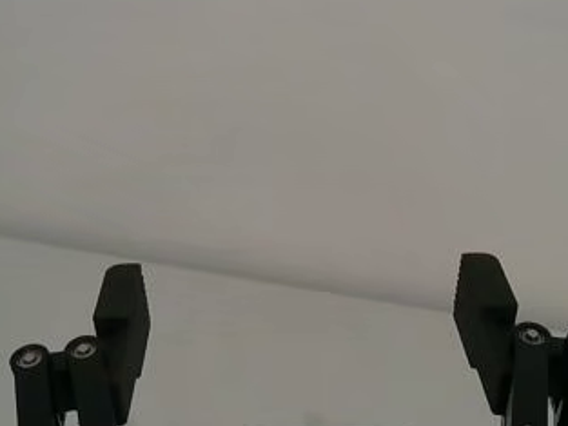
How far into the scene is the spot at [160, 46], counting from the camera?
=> 41.3 centimeters
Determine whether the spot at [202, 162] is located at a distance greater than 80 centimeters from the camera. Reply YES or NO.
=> NO
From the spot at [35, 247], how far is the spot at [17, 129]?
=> 7.8 centimeters
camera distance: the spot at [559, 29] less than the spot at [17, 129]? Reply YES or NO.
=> YES
